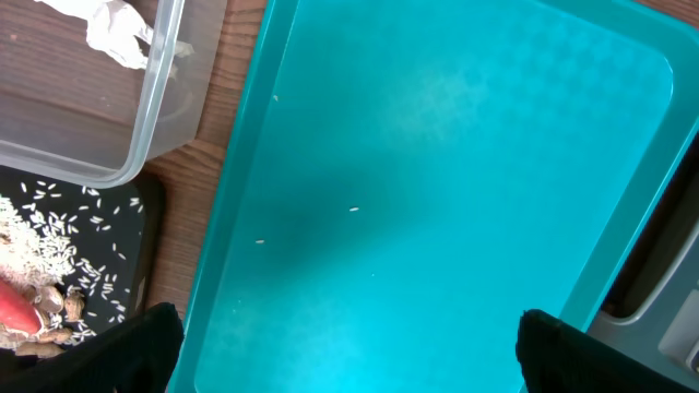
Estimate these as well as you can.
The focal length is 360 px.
<question>Is the teal tray at [478, 119] less than 13cm from where the fingers end? Return a boolean.</question>
<answer>false</answer>
